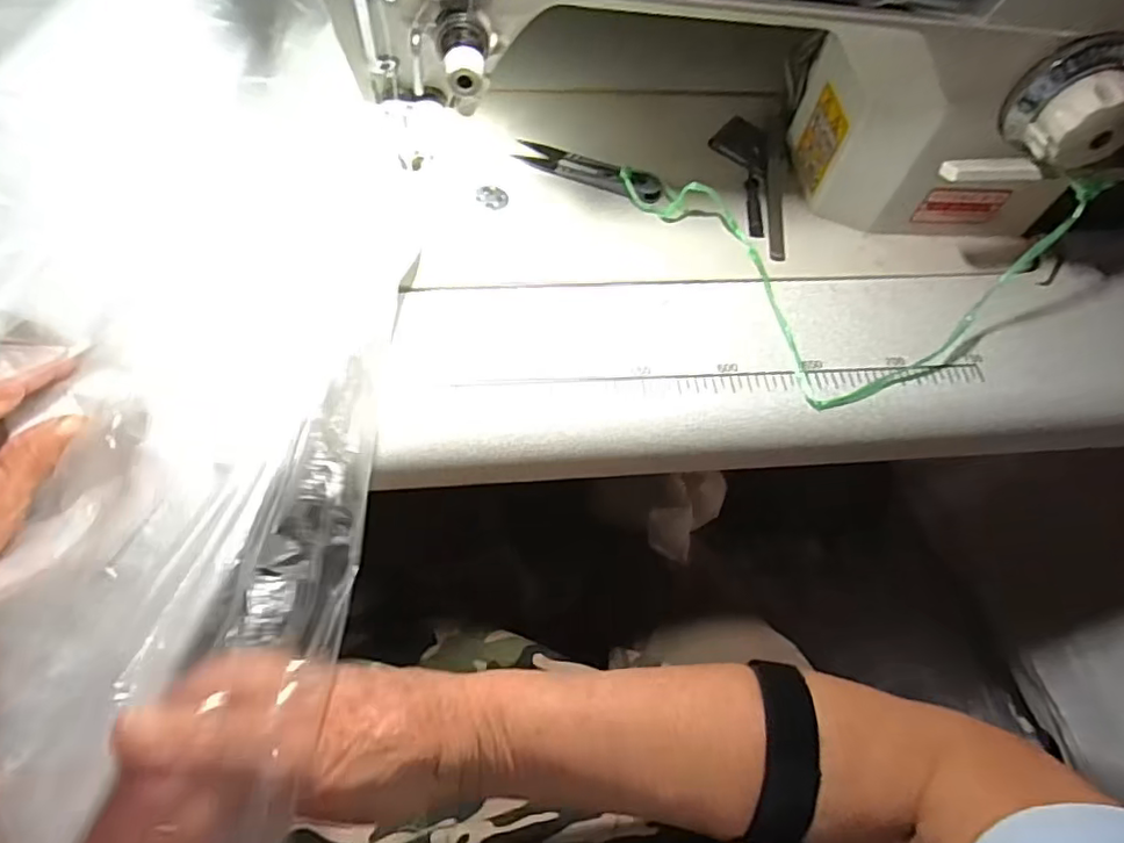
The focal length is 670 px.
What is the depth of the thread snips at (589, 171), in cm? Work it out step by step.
Endpoints: (517, 142), (663, 186)
Real size ≈ 10.1 cm
Size in the image = √((663 − 517)² + (186 − 142)²) = 152 px
Distance = focal length × real size / size in the image = 670 × 10.1 / 152 = 44.5 cm
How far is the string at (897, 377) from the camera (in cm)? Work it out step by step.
Endpoints: (618, 175), (1110, 184)
Real size ≈ 30.3 cm
Size in the image = √((1110 − 618)² + (184 − 175)²) = 492 px
Distance = focal length × real size / size in the image = 670 × 30.3 / 492 = 41.3 cm
